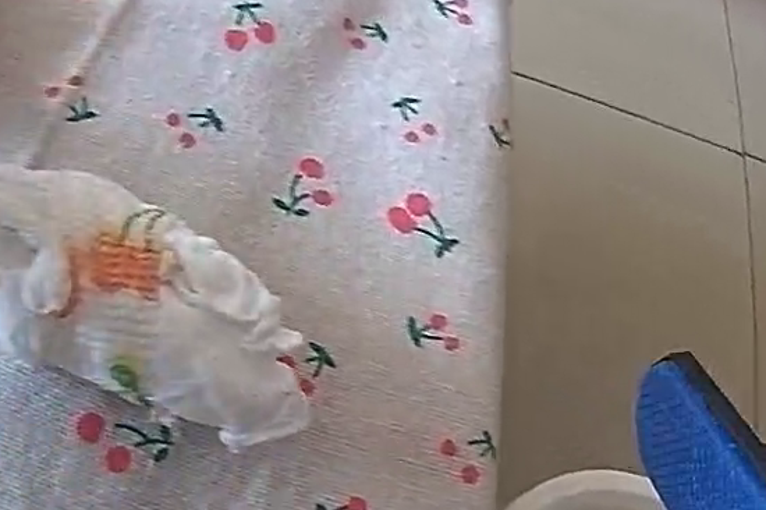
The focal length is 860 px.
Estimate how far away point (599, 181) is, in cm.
63.0
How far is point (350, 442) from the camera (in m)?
0.17
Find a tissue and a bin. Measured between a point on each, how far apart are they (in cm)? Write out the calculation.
Tissue: pixel (87, 294), depth ≈ 14.6 cm
Bin: pixel (560, 503), depth ≈ 21.7 cm
Gap across the image ≈ 13.4 cm
Depth gap = 21.7 - 14.6 = 7.1 cm
Total distance = sqrt(gap across the image^2 + depth gap^2) = sqrt(13.4^2 + 7.1^2) = 15.2 cm
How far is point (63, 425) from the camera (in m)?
0.16
